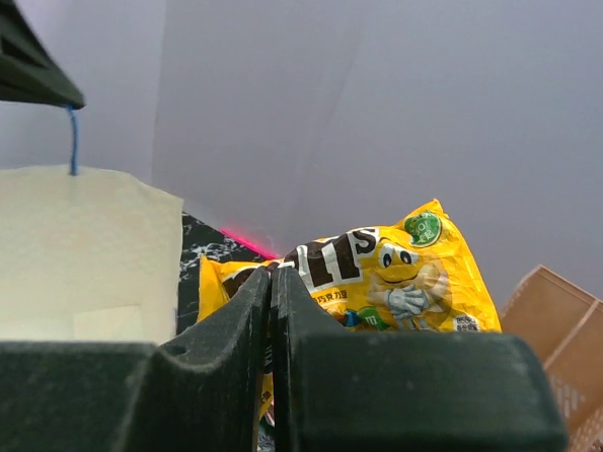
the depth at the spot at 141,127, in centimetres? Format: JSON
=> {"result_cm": 91.1}
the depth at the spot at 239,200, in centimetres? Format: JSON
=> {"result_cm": 90.7}
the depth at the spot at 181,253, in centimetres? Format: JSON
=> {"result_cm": 82.2}
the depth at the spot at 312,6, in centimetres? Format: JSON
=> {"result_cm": 71.1}
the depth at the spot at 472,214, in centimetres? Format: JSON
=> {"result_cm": 69.9}
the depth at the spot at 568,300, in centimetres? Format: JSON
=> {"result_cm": 55.2}
